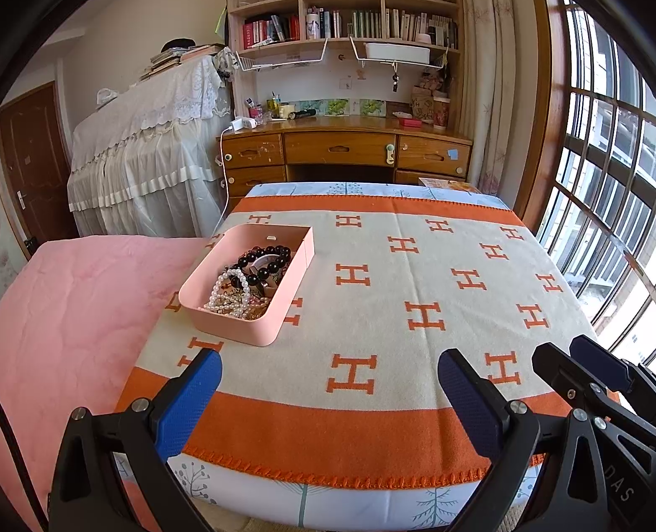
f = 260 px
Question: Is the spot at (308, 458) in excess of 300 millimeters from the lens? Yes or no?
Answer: no

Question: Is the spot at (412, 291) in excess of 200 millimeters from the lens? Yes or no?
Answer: yes

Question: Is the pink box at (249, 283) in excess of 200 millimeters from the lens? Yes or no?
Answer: yes

